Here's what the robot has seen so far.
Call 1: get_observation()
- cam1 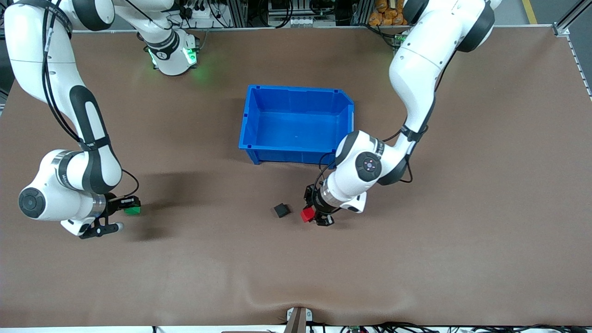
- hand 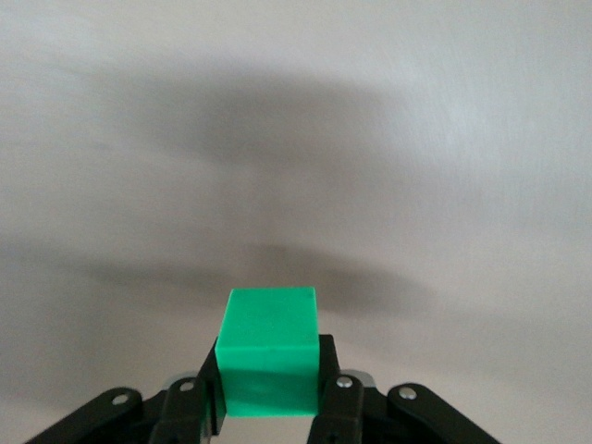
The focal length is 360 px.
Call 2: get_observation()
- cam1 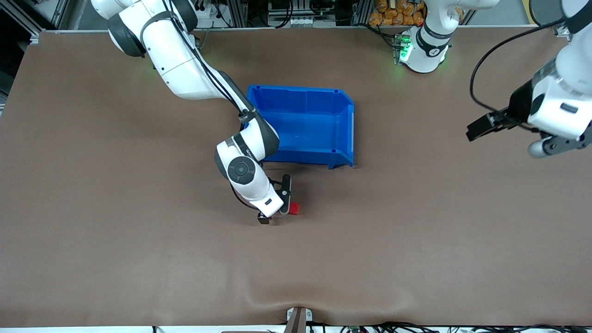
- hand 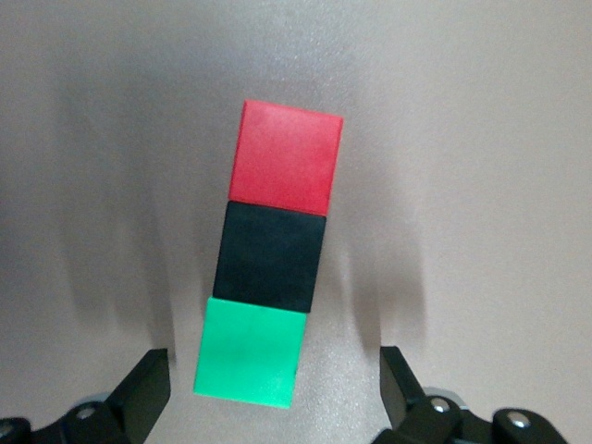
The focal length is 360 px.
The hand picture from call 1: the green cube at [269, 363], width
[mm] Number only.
36

